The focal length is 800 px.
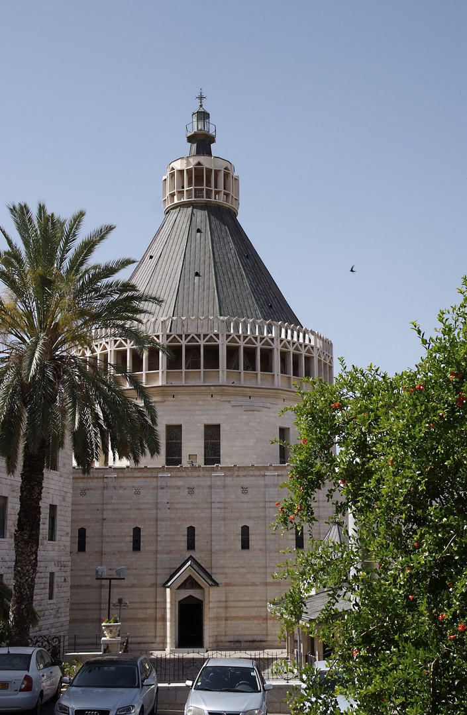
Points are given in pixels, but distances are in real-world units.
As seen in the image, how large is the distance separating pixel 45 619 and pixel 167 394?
16.1 metres

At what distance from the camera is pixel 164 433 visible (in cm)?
4656

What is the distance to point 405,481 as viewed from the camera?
1092 cm

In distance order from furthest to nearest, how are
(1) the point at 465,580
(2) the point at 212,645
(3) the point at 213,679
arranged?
(2) the point at 212,645 > (3) the point at 213,679 > (1) the point at 465,580

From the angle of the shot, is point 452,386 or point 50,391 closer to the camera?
point 452,386

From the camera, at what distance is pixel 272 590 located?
4131 centimetres

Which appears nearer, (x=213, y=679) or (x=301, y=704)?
(x=301, y=704)

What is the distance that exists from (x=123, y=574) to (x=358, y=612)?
25.0 metres

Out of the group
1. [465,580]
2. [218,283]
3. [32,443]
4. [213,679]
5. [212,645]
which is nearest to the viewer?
[465,580]

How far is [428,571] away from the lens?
35.6 feet

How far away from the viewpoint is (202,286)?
5072 cm

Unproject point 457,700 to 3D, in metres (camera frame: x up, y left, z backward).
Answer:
(-4.55, -2.97, -10.62)

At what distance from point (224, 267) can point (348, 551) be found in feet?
136

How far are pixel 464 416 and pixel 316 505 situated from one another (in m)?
32.8

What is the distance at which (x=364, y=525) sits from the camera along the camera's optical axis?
1152 centimetres

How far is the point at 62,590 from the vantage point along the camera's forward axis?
36.8m

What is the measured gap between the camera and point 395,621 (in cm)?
1112

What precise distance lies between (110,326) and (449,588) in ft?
53.1

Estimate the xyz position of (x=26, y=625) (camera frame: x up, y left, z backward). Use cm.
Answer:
(-770, 594, -2300)

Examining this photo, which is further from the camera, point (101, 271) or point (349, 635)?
point (101, 271)

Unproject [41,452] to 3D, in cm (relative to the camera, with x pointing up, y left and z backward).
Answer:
(-279, 563, -2347)

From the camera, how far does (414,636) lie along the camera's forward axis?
415 inches

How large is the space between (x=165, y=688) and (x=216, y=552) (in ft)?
69.1
